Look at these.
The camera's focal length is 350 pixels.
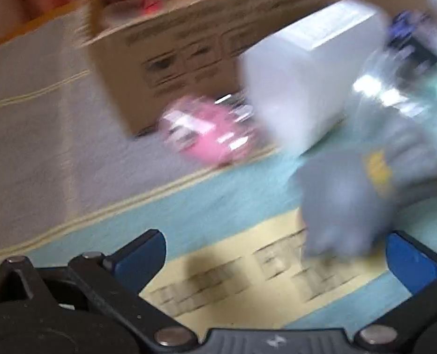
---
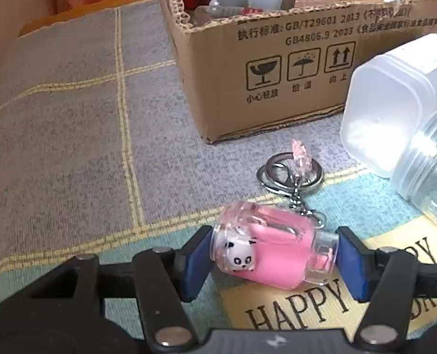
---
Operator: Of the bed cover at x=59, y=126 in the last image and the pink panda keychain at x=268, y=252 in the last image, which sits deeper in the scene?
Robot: The bed cover
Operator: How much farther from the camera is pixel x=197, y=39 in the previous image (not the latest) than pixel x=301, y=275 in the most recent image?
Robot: 5.5 centimeters
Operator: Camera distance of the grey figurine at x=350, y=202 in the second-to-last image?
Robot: Approximately 13.1 centimeters
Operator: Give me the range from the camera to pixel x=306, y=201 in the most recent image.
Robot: Approximately 17.8 centimeters
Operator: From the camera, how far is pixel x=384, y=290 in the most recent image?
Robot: Approximately 7.4 centimeters
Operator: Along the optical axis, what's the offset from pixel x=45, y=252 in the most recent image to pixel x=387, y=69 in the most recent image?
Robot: Approximately -2.4 centimeters
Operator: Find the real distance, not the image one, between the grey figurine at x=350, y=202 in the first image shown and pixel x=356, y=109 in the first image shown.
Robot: Approximately 6.1 centimeters
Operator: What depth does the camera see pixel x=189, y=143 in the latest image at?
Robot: Approximately 21.0 centimeters
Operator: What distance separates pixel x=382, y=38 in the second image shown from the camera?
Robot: Approximately 17.9 centimeters
